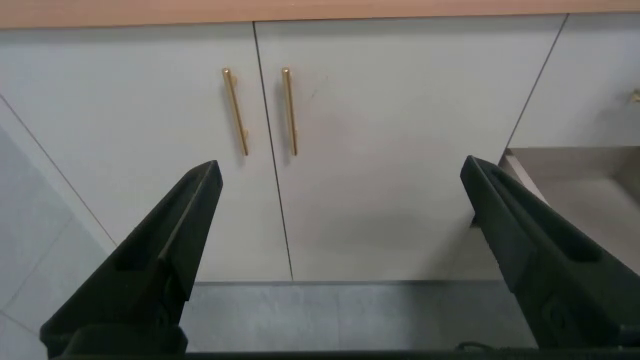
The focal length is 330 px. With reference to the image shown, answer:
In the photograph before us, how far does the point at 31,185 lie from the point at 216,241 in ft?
1.082

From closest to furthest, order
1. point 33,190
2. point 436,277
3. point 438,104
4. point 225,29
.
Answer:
point 225,29 < point 438,104 < point 33,190 < point 436,277

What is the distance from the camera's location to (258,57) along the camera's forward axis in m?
0.417

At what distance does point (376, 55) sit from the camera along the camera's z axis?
41.7 cm

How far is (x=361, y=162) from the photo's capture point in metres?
0.546

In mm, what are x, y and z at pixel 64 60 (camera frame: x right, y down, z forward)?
(-329, -160, 420)

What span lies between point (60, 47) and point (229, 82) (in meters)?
0.214

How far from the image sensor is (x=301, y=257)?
2.447ft

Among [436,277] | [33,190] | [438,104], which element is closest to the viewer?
[438,104]

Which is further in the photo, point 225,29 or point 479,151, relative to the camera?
point 479,151

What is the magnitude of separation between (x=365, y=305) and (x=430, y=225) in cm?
32.7

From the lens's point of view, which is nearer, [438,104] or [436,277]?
[438,104]

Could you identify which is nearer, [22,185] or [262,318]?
[22,185]

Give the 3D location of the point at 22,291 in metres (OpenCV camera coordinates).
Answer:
(-0.486, 0.179, 0.531)

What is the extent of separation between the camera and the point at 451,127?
1.639 ft

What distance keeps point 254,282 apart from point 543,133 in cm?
74.4

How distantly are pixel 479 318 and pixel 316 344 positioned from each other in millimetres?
429

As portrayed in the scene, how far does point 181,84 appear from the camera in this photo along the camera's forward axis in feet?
1.454

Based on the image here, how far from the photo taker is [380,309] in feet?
2.811

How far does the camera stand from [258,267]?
770 mm

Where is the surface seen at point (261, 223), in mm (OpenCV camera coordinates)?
(-112, 81, 656)

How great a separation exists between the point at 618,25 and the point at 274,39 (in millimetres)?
425

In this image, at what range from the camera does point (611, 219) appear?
63.3 cm
